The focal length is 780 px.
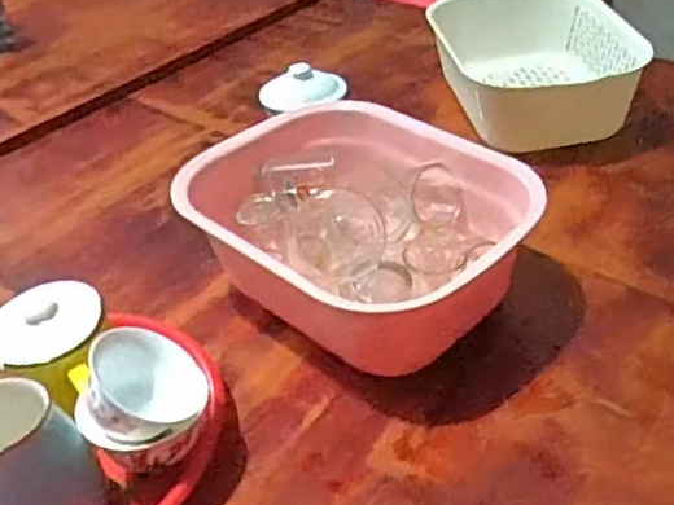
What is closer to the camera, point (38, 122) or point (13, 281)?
point (13, 281)

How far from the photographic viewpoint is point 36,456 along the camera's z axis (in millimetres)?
514

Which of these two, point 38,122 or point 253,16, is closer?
point 38,122

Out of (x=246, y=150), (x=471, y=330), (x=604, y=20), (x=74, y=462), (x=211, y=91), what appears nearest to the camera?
(x=74, y=462)

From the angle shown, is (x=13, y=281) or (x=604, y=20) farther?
(x=604, y=20)

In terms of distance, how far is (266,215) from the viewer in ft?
2.285

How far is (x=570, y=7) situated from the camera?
0.992m

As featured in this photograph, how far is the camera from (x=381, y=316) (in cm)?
60.2

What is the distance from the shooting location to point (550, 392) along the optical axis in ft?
1.978

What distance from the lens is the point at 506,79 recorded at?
1.014 metres

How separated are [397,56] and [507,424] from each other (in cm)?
63.3

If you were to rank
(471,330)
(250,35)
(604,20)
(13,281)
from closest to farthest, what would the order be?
(471,330), (13,281), (604,20), (250,35)

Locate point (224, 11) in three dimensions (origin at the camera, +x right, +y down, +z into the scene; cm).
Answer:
(-17.8, -38.7, 127.8)

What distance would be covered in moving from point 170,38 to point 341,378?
75.5cm

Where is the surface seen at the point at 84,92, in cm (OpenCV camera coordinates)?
(-32.5, -20.8, 105.4)

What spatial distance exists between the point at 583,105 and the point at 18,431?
610 millimetres

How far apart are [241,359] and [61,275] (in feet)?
0.791

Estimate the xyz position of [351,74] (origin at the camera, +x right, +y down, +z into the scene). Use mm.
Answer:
(21, -244, 1079)

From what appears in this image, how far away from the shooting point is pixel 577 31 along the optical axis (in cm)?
99.4

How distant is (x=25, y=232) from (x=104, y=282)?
12.1cm

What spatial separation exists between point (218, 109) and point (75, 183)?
21.2 centimetres

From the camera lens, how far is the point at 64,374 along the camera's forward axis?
594mm

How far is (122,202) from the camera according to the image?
0.888 meters
